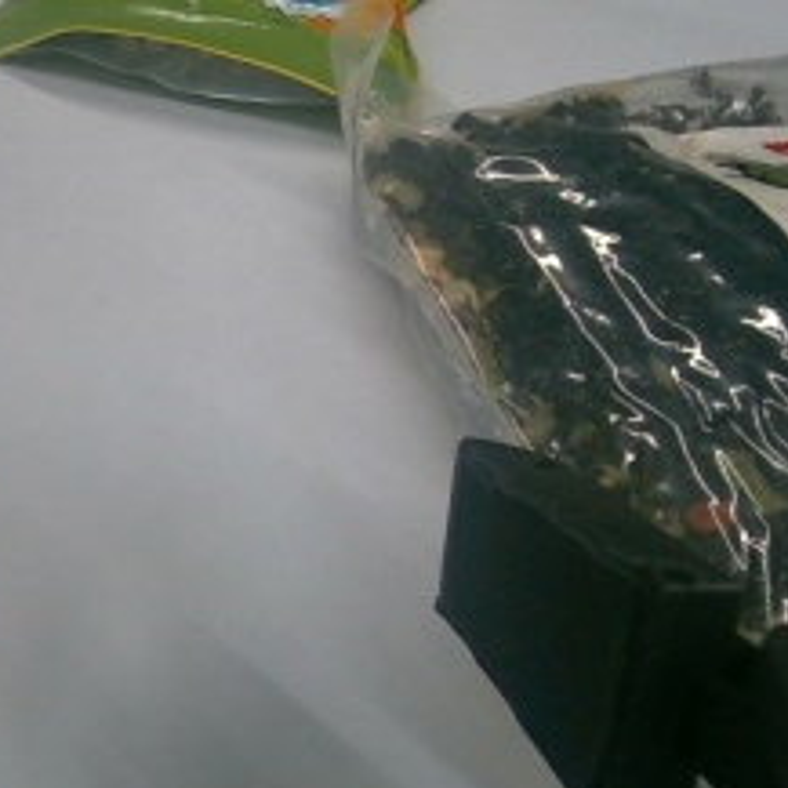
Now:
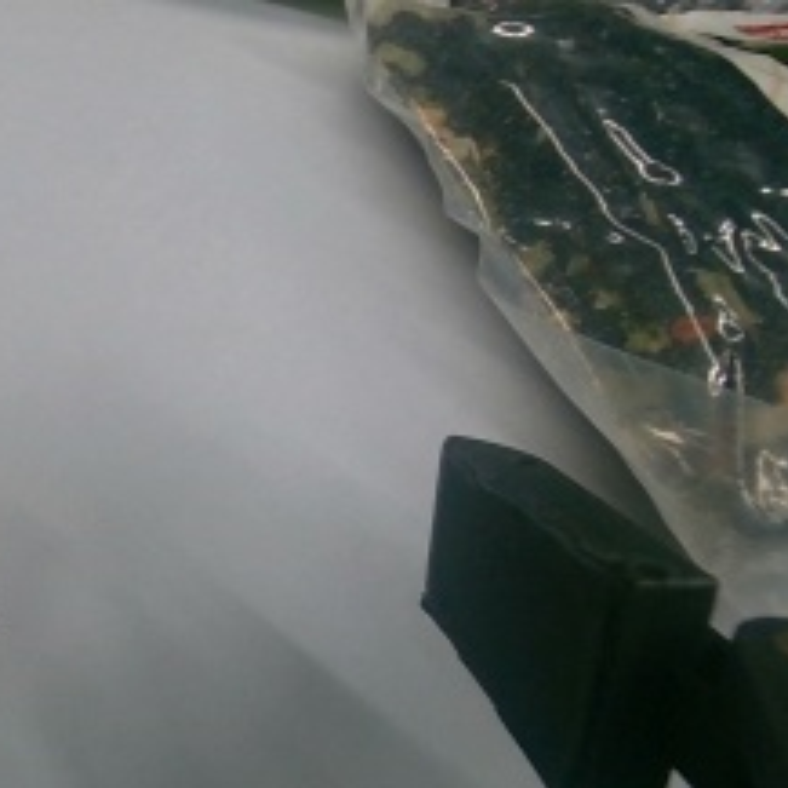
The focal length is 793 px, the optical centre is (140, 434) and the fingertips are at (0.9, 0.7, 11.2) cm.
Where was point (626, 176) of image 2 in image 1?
[633, 336]
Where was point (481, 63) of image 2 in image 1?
[480, 201]
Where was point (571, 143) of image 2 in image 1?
[574, 295]
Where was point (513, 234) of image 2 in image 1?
[511, 394]
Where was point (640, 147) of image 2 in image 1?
[651, 300]
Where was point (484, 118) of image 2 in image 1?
[483, 261]
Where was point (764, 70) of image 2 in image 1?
out of view
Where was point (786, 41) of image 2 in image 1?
out of view
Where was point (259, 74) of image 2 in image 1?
[258, 197]
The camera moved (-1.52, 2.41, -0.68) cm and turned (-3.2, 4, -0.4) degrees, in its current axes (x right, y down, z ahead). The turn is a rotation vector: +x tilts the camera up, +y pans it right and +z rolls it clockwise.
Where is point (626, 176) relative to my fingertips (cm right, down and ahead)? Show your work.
In image 1: (633, 336)
Lens distortion: small
Corrected for the turn = (633, 336) rotated by (3.2, -4, 0.4) degrees = (564, 299)
Parallax in y = 299 - 176 = 123 px
Pixels from centre = 299 - 434 = -135 px
Depth = (focal length * move down - pixels from centre * move ahead) / parallax = (793 * 2.41 - (-135) * (-0.68)) / 123 = (1911.13 - 91.8) / 123 = 1819.33 / 123 = 14.8 cm
Right of the camera ~ 9.2 cm
Down from the camera ~ -4.9 cm
From the fingertips = (right, down, depth) - fingertips = (9.2, -4.9, 14.8) - (0.9, 0.7, 11.2) = (8.3, -5.6, 3.6) cm
Would closing now pinch that exact spot? no
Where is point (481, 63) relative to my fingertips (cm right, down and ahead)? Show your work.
In image 1: (480, 201)
Lens distortion: small
Corrected for the turn = (480, 201) rotated by (3.2, -4, 0.4) degrees = (423, 161)
Parallax in y = 161 - 63 = 98 px
Pixels from centre = 161 - 434 = -273 px
Depth = (focal length * move down - pixels from centre * move ahead) / parallax = (793 * 2.41 - (-273) * (-0.68)) / 98 = (1911.13 - 185.64) / 98 = 1725.49 / 98 = 17.6 cm
Right of the camera = (x - centre x) * depth / focal length = (481 - 140) * 17.6 / 793 = 7.6 cm
Down from the camera = (y - centre y) * depth / focal length = (63 - 434) * 17.6 / 793 = -8.2 cm
From the fingertips = (right, down, depth) - fingertips = (7.6, -8.2, 17.6) - (0.9, 0.7, 11.2) = (6.7, -8.9, 6.4) cm
Would closing now pinch that exact spot? no
